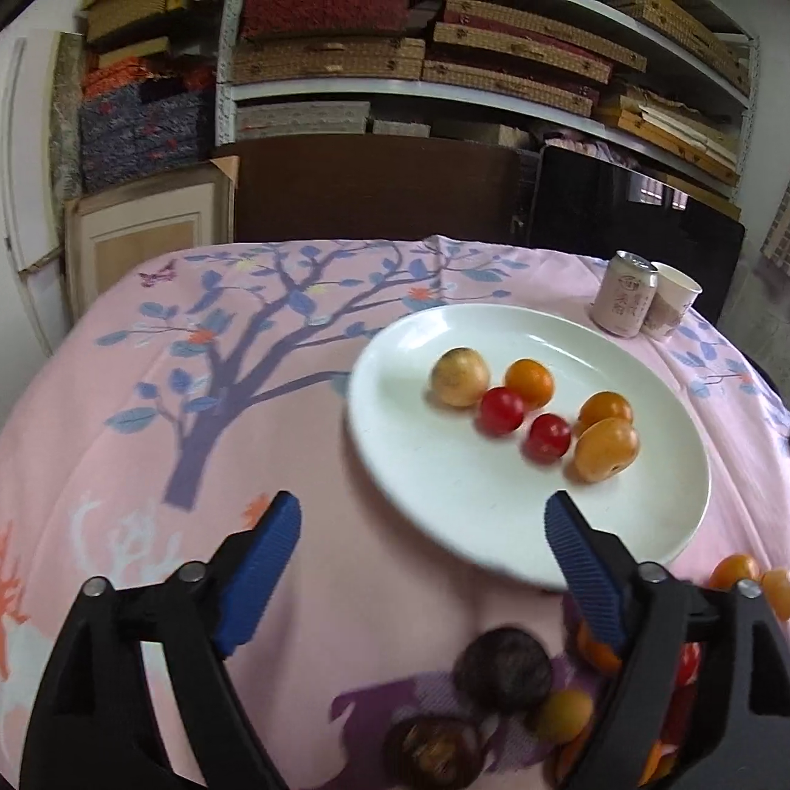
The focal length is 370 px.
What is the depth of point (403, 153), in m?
0.88
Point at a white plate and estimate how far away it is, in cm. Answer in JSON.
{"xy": [658, 529], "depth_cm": 18.4}
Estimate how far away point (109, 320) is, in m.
0.30
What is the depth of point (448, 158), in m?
0.90
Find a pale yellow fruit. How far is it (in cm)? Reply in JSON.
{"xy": [459, 377], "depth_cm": 23.5}
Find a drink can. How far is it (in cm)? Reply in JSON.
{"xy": [625, 295], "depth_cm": 35.8}
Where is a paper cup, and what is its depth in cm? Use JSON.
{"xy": [673, 299], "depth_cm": 35.5}
